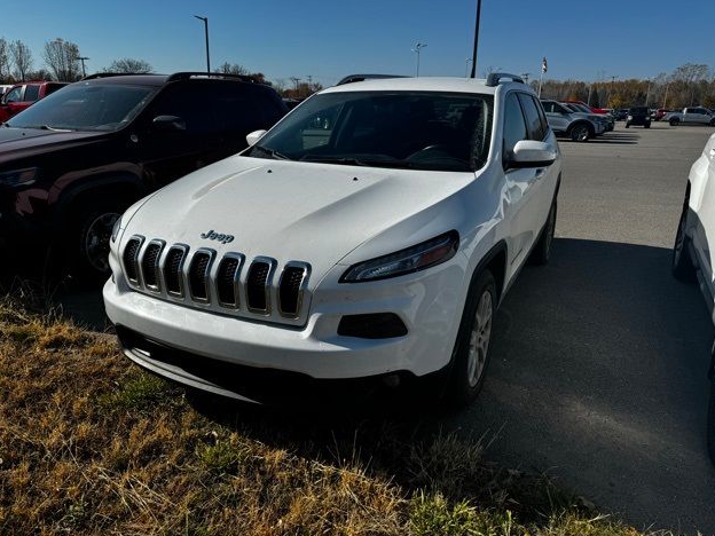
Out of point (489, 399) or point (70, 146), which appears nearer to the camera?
point (489, 399)

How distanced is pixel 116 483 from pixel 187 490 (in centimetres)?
31

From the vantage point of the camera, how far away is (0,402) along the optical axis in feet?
9.49

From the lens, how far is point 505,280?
3.34 metres

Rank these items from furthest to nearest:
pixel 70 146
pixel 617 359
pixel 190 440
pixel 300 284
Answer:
pixel 70 146
pixel 617 359
pixel 190 440
pixel 300 284

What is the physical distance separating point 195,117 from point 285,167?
8.90 feet

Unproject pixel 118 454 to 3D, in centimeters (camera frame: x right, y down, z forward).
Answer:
(-108, 84, 252)

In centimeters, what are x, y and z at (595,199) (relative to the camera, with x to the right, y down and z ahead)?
(403, -116, 943)

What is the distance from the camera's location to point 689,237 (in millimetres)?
4569

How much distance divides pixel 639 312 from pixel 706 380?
1.13m

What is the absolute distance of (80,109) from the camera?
5.25m

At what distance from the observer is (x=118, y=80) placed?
562 cm

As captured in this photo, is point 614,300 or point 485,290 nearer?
point 485,290

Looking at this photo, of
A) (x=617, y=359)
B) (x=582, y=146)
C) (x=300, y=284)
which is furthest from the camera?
(x=582, y=146)

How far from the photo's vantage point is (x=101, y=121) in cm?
502

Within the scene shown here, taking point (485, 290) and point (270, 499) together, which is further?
point (485, 290)

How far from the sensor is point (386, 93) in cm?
385

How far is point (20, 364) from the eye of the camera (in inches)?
128

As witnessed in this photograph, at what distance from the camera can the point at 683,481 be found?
2484 millimetres

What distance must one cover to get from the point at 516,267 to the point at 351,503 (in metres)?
2.04

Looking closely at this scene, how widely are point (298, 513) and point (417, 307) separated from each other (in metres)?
0.94

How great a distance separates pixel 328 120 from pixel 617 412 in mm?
2649

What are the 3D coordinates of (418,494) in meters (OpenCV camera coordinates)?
(0.26, 0.95, 2.35)
